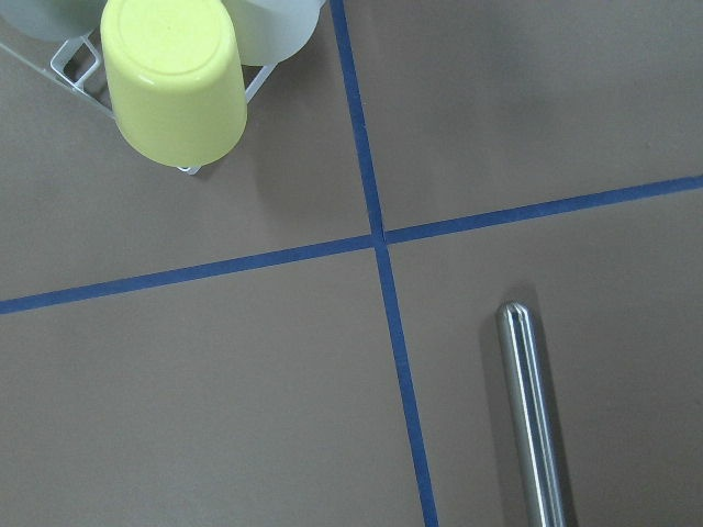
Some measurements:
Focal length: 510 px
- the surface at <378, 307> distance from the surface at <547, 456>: 161 millimetres
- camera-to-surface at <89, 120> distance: 383 millimetres
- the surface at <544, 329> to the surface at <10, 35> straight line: 455 millimetres
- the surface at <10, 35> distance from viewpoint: 383 millimetres
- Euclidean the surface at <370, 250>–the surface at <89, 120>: 233 millimetres
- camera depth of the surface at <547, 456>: 366 millimetres
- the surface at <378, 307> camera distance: 375 millimetres
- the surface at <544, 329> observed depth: 372 millimetres
